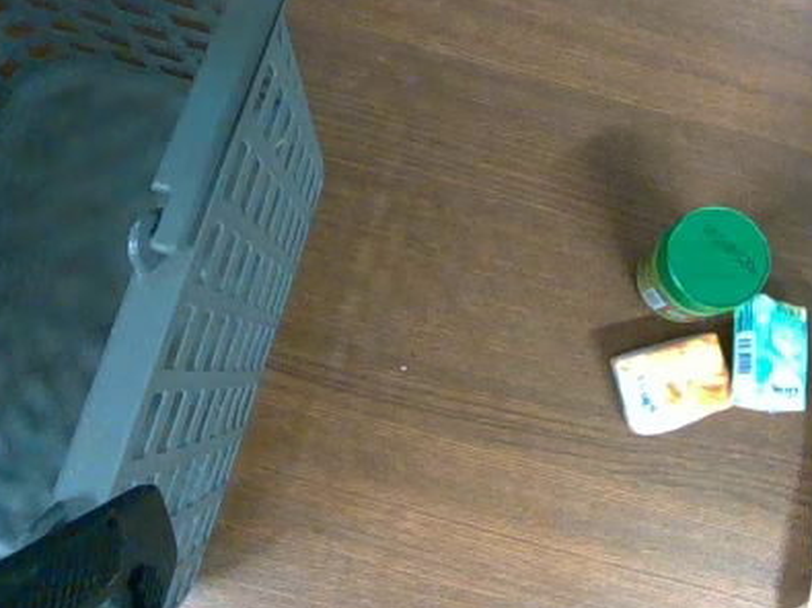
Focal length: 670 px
The green-lidded jar at [704, 272] — how long is it? [metres] Reply in plain English.
The physical length of the green-lidded jar at [704, 272] comes to roughly 0.089m.

With the gripper opened to 0.15m, will the green-lidded jar at [704, 272] fit between the fingers?
yes

what length is the small teal packet at [767, 383]
[metres] Reply in plain English.
The longest visible dimension of the small teal packet at [767, 383] is 0.078m.

What would you say the width of the small teal packet at [767, 383] is? [metres] Reply in plain English.
Width-wise, the small teal packet at [767, 383] comes in at 0.050m.

